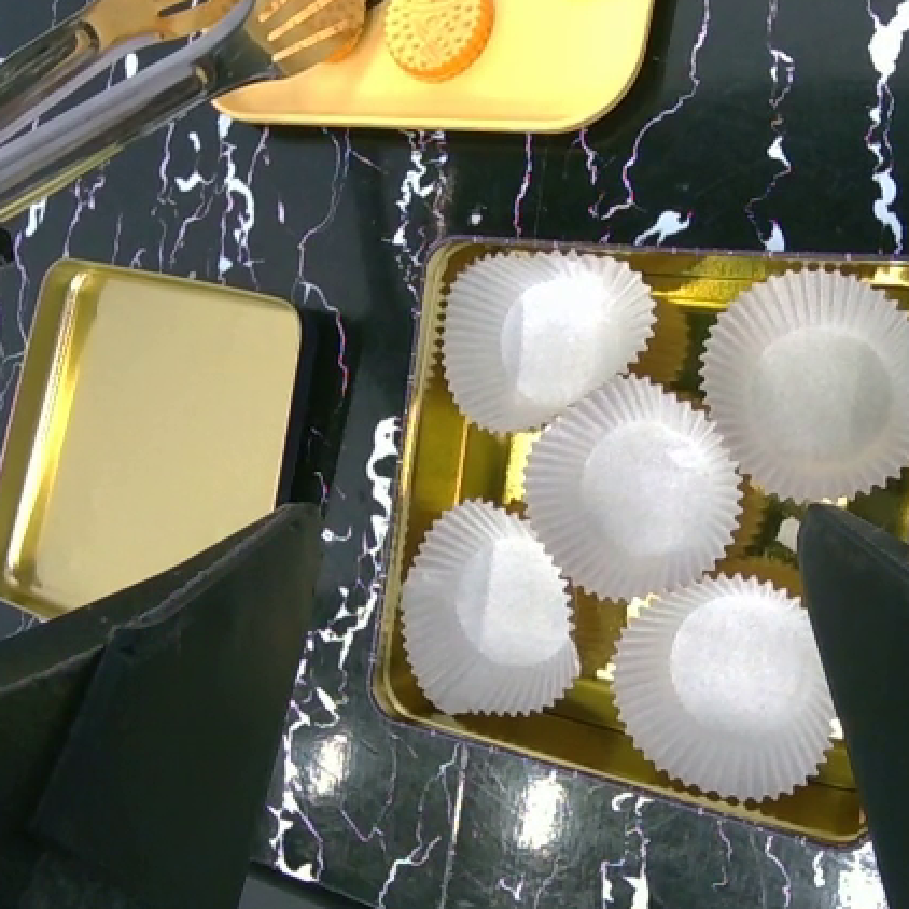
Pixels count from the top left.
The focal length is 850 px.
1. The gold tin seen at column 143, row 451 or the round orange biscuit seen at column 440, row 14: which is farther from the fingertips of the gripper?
The gold tin.
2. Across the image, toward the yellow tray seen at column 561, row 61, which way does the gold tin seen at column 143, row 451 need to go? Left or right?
Right.
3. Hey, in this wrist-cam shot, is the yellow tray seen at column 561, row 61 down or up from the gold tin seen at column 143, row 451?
Up.
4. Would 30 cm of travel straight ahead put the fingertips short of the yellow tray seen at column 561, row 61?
Nope.
